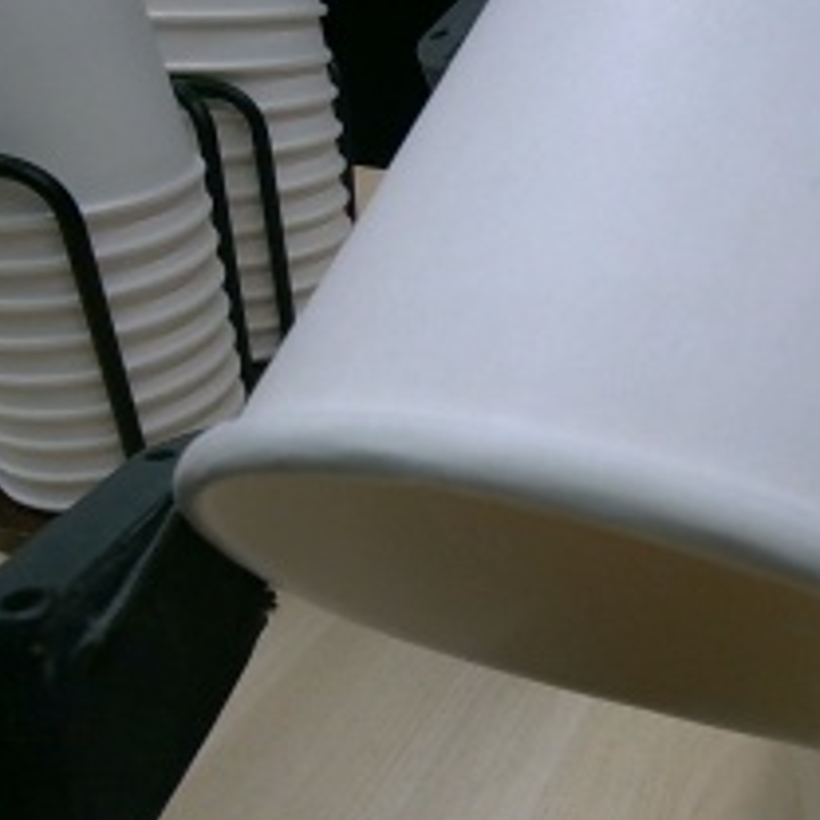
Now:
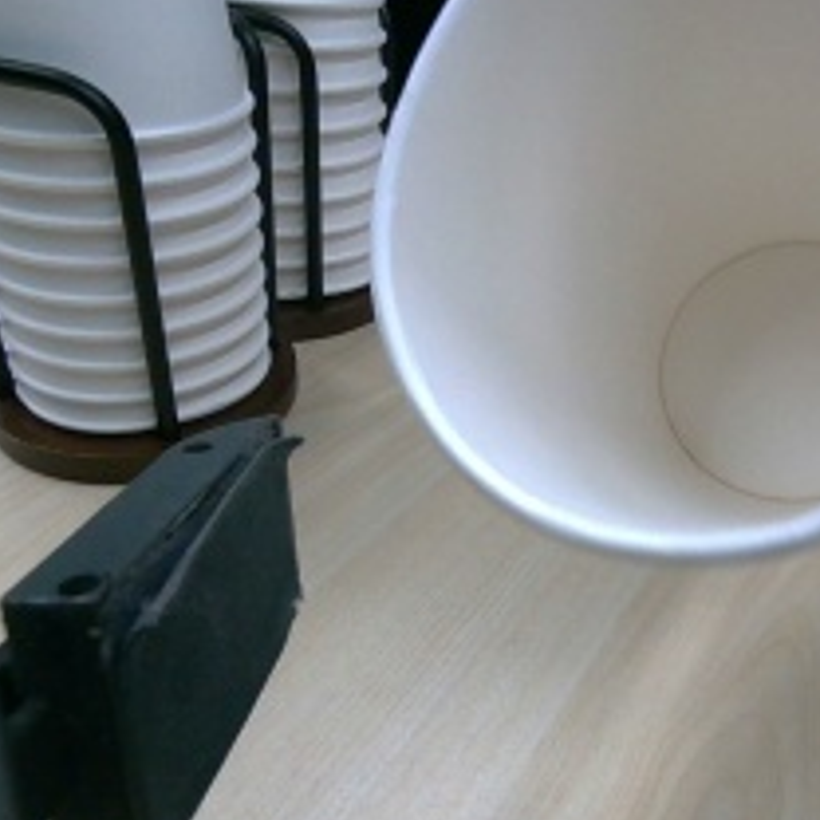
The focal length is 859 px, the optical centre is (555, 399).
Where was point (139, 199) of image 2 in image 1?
[95, 273]
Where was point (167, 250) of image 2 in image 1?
[129, 322]
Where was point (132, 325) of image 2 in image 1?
[100, 401]
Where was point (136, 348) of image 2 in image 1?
[107, 424]
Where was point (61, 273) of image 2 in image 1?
[25, 356]
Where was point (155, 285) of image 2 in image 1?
[120, 358]
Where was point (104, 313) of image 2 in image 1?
[72, 391]
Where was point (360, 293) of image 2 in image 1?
hidden
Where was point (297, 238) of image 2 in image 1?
[266, 299]
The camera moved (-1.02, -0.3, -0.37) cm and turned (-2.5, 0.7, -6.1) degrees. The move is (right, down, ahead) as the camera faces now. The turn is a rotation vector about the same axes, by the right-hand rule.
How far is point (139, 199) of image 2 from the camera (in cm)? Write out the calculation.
Same point in image 1: (95, 273)
Lens distortion: small
With the camera's turn undone = (95, 273) rotated by (2.5, -0.7, 6.1) degrees = (96, 184)
Shift in x = 96 - 139 = -43 px
Pixels from centre = 96 - 555 = -459 px
Depth = (focal length * move right - pixels from centre * move ahead) / shift = (859 * (-1.02) - (-459) * (-0.37)) / (-43) = (-876.18 - 169.83) / (-43) = -1046.01 / (-43) = 24.3 cm
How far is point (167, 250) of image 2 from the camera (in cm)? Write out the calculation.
Same point in image 1: (129, 322)
Lens distortion: small
With the camera's turn undone = (129, 322) rotated by (2.5, -0.7, 6.1) degrees = (126, 237)
Shift in x = 126 - 167 = -41 px
Pixels from centre = 126 - 555 = -429 px
Depth = (focal length * move right - pixels from centre * move ahead) / shift = (859 * (-1.02) - (-429) * (-0.37)) / (-41) = (-876.18 - 158.73) / (-41) = -1034.91 / (-41) = 25.2 cm
